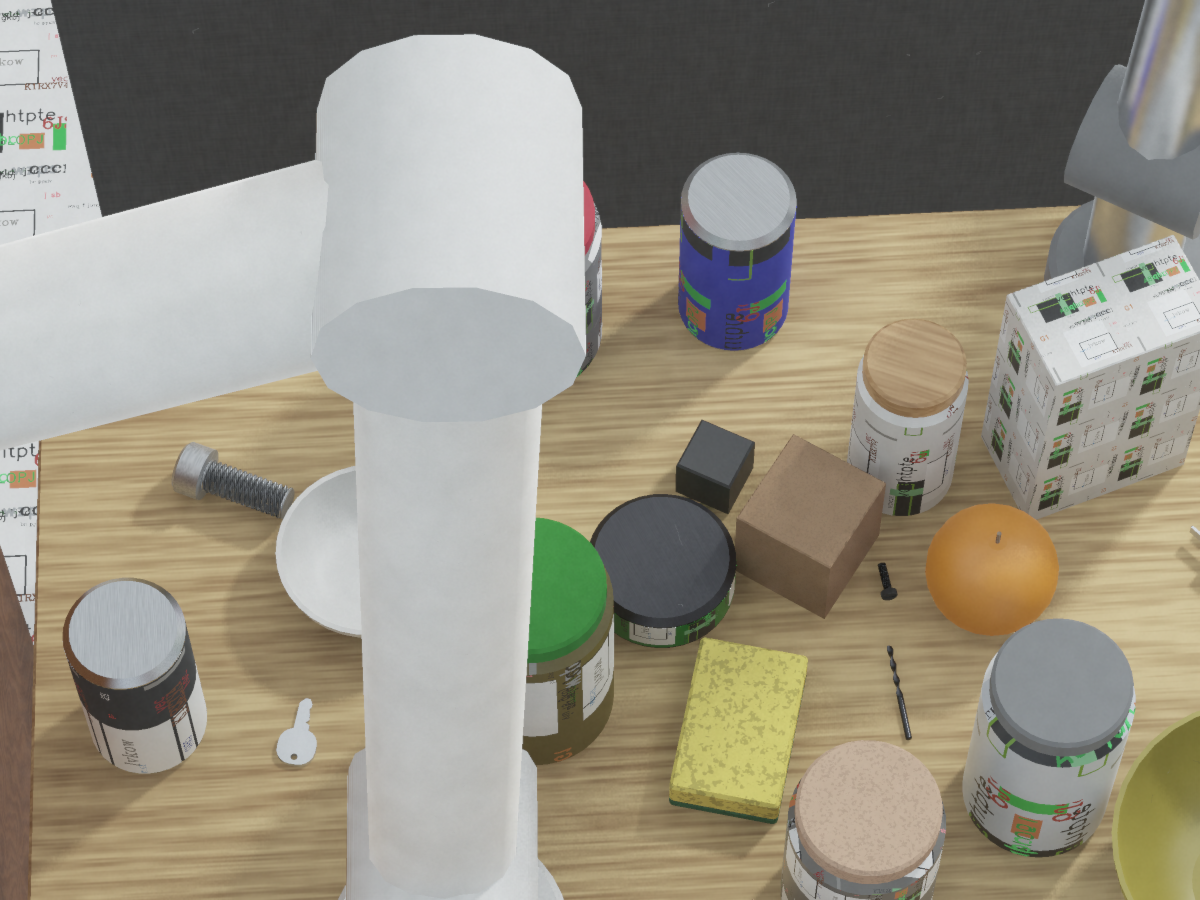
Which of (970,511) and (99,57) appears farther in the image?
(99,57)

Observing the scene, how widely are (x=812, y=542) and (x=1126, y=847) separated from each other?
0.790 ft

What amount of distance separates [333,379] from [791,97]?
124.8 centimetres

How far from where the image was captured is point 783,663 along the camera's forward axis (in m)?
2.026

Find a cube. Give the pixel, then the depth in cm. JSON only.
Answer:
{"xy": [714, 466], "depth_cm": 207.6}

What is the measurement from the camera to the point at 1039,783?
6.244 feet

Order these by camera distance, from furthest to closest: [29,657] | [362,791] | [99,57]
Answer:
[29,657] > [99,57] > [362,791]

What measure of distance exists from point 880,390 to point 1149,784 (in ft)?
0.856

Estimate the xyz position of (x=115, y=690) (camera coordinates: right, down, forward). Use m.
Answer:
(-0.257, 0.128, 1.921)

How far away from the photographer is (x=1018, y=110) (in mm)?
2540

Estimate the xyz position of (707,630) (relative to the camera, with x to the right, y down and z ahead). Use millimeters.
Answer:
(61, 103, 2054)

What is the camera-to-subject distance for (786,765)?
6.557 ft

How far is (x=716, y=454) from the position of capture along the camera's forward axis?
6.822ft

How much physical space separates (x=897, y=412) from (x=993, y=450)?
13.5 centimetres

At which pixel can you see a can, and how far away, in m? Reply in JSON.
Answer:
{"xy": [666, 569], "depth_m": 2.044}

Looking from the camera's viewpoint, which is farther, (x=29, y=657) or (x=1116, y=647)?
(x=29, y=657)

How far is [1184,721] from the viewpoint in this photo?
1967 millimetres

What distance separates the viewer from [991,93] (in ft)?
8.266

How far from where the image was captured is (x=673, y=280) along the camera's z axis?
2.175m
